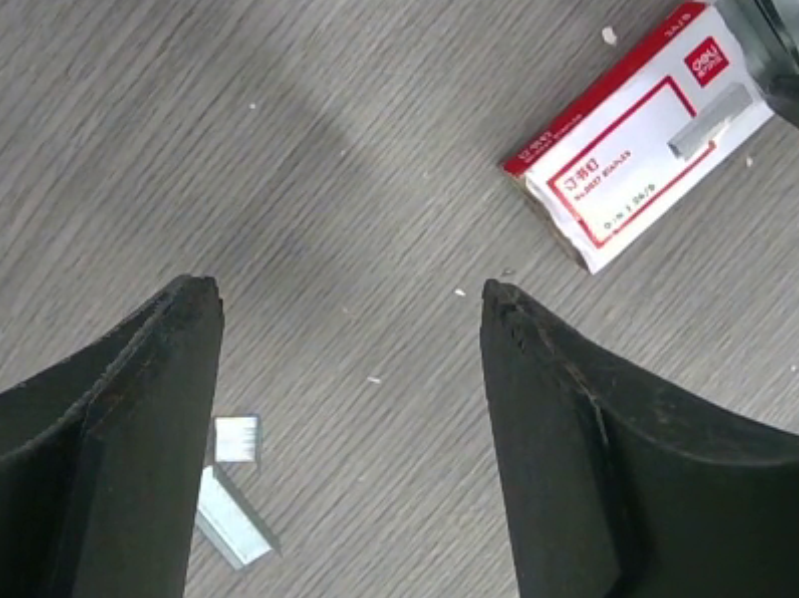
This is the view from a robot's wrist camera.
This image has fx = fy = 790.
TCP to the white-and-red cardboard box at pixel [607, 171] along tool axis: 5.6cm
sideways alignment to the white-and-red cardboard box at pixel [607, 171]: 6.7cm to the right
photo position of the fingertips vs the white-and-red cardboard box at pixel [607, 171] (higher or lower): lower
